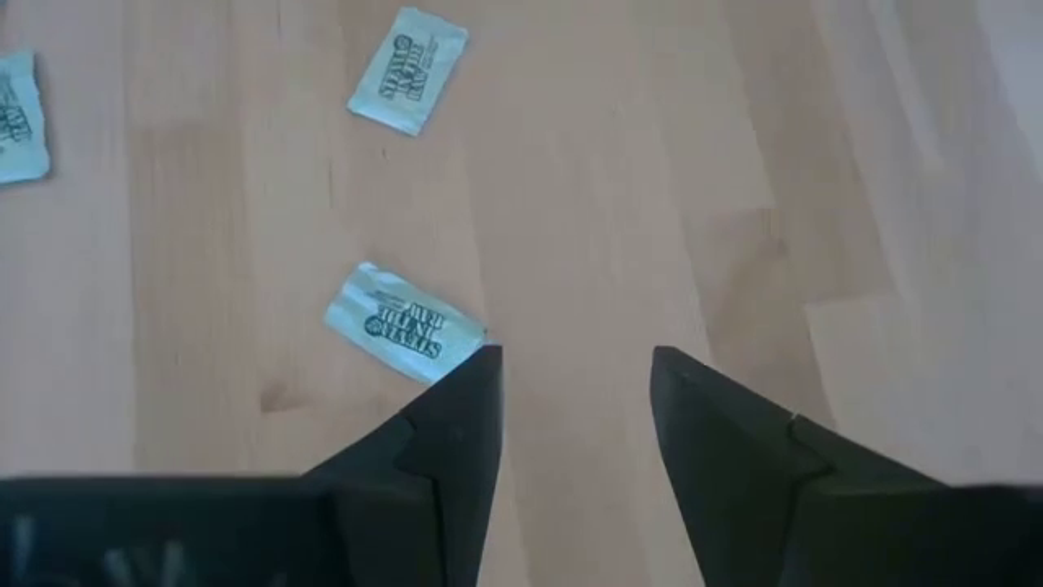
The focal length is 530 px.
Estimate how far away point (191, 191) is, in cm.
22.2
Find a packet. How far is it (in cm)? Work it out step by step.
Pixel: (404, 323)
Edges: (385, 361), (427, 293)
Apparent size = sqrt((427 - 385)**2 + (361 - 293)**2) = 80 px
Real size ~ 3.3 cm
Distance = focal length * real size / apparent size = 530 * 3.3 / 80 = 21.9 cm
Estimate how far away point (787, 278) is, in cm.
24.4
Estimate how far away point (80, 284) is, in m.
0.21
